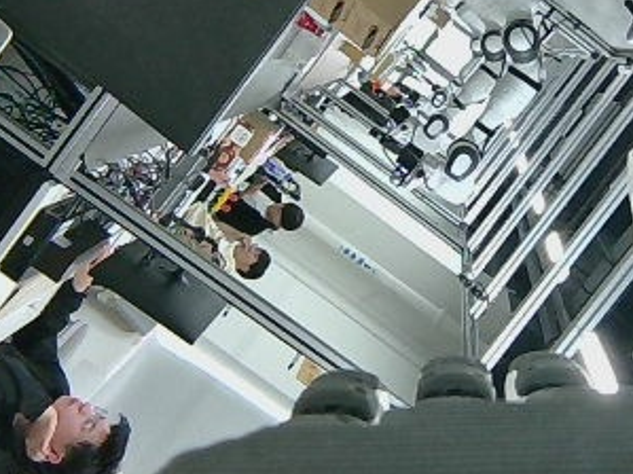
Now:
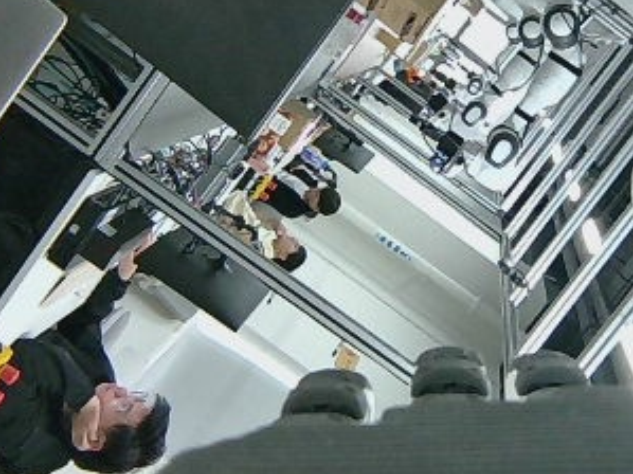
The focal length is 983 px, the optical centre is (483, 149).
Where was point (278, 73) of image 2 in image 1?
[217, 89]
